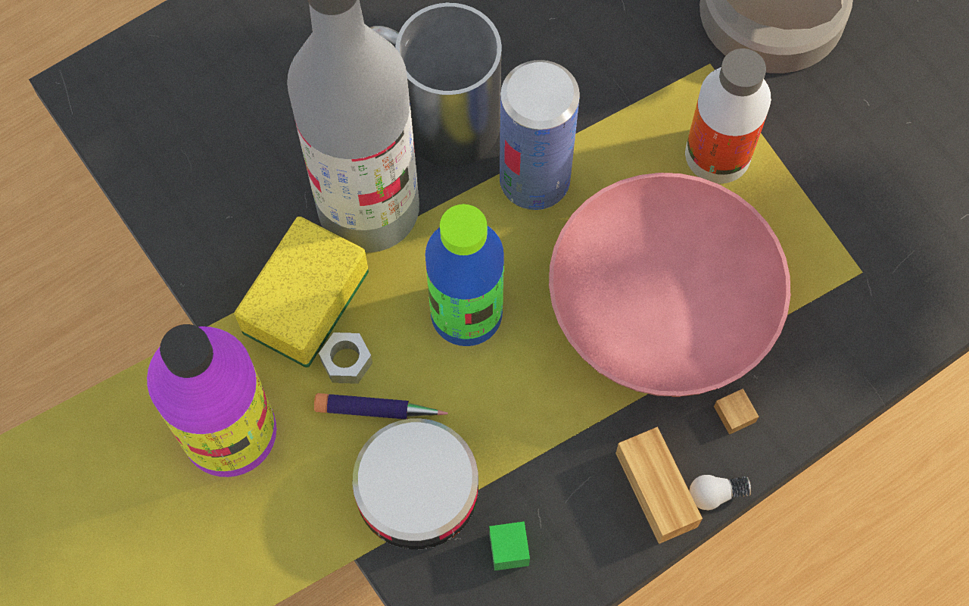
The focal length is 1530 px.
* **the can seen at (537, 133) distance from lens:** 1.028 m
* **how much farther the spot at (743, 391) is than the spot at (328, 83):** 0.144 m
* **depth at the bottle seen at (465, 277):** 0.998 m
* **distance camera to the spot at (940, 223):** 1.140 m
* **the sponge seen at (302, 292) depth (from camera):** 1.077 m
